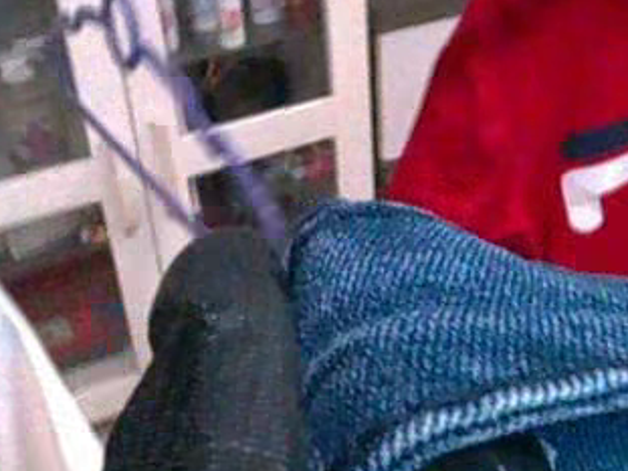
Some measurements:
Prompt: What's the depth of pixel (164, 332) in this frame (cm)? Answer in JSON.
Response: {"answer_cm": 7.1}

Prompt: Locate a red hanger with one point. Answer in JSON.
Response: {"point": null}

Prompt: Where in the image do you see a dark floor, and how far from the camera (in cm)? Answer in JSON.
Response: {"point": null, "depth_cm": null}

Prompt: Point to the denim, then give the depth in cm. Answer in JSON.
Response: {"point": [544, 350], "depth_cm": 7.2}

